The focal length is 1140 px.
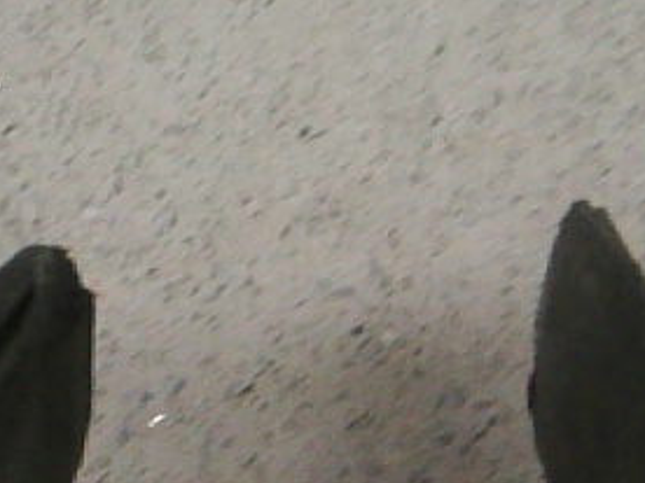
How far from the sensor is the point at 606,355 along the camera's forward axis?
0.356ft

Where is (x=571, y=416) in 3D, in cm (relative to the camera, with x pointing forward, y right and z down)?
(11.7, 2.5, 1.7)

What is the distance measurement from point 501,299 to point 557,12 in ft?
0.254

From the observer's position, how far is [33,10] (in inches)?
12.17

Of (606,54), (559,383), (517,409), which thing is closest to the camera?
(559,383)

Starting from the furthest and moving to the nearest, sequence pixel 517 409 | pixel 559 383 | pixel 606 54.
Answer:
pixel 606 54 > pixel 517 409 > pixel 559 383

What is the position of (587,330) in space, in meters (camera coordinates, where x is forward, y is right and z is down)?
(0.114, 0.026, 0.008)

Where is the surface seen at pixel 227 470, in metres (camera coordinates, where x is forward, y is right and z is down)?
(0.268, -0.021, 0.051)

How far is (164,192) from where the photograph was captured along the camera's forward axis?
11.38 inches

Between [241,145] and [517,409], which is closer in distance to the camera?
[517,409]

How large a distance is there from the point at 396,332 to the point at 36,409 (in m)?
0.176

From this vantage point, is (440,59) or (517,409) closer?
(517,409)

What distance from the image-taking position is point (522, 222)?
276 millimetres

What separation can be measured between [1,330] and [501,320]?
0.186 meters

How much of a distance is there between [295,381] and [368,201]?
0.046 meters

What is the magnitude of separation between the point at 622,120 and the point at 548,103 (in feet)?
0.061

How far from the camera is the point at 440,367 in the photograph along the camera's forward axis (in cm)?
26.9

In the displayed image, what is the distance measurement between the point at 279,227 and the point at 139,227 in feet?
0.115

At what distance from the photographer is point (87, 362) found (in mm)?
119

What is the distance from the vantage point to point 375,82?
29.1 centimetres

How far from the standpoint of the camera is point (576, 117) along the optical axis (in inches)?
11.13

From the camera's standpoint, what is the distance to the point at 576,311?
117 millimetres
